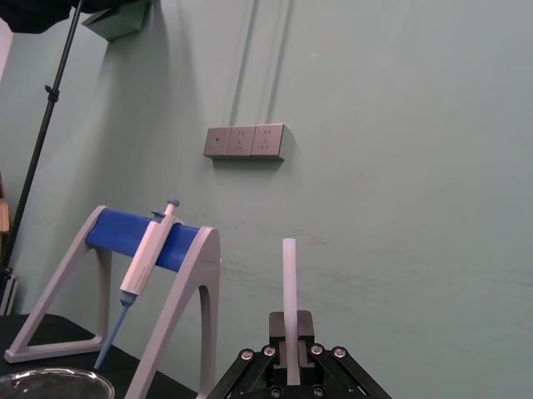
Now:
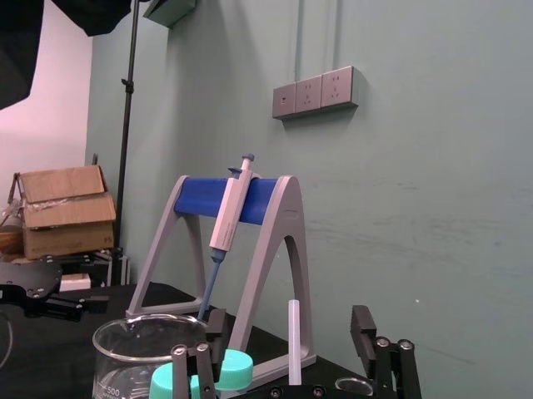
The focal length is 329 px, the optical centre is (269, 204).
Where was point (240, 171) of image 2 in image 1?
[163, 216]
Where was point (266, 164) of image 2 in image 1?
[191, 199]
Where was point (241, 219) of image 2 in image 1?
[157, 263]
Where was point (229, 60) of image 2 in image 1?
[168, 89]
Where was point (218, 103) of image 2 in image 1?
[150, 129]
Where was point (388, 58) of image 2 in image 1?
[314, 124]
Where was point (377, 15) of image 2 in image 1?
[310, 84]
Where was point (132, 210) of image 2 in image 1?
[31, 223]
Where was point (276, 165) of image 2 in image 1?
[202, 202]
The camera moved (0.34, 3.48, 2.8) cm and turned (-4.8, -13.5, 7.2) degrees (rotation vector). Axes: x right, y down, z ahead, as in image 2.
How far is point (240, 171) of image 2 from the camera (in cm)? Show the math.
Same point in image 1: (163, 216)
Lens distortion: small
Without the rotation = (163, 216) rotated by (4.8, 13.5, -7.2) degrees = (244, 196)
Disparity in y = 196 - 171 = 25 px
Pixels from centre = 196 - 204 = -8 px
Depth = (focal length × move down - pixels from centre × move ahead) / disparity = (329 × 3.48 - (-8) × 2.8) / 25 = (1144.92 - (-22.4)) / 25 = 1167.32 / 25 = 46.7 cm
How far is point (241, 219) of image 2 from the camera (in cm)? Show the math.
Same point in image 1: (157, 263)
Lens distortion: small
Without the rotation = (157, 263) rotated by (4.8, 13.5, -7.2) degrees = (245, 241)
Disparity in y = 241 - 219 = 22 px
Pixels from centre = 241 - 204 = 37 px
Depth = (focal length × move down - pixels from centre × move ahead) / disparity = (329 × 3.48 - 37 × 2.8) / 22 = (1144.92 - 103.6) / 22 = 1041.32 / 22 = 47.3 cm
